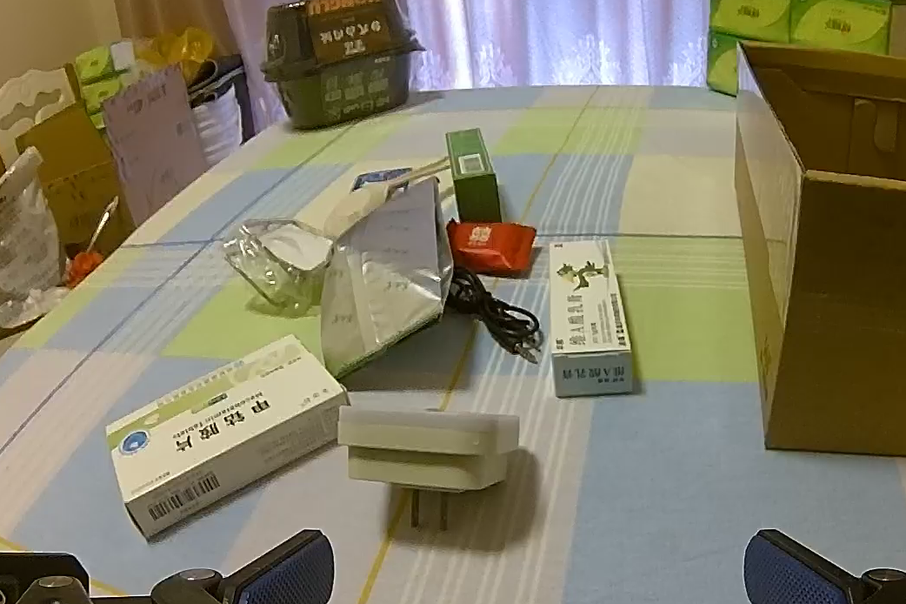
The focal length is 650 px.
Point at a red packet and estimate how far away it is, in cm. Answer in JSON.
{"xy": [492, 241], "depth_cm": 43.6}
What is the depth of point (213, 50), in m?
1.503
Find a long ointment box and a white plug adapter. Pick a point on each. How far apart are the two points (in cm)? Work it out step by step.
Long ointment box: pixel (590, 317), depth ≈ 33.9 cm
White plug adapter: pixel (429, 444), depth ≈ 23.3 cm
Difference across the image ≈ 8.8 cm
Depth difference = 33.9 - 23.3 = 10.6 cm
Straight-line distance = √(difference across the image² + depth difference²) = √(8.8² + 10.6²) = 13.8 cm
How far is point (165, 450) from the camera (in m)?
0.276
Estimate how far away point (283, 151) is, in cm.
71.5
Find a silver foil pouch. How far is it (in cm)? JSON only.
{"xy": [383, 277], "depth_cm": 34.9}
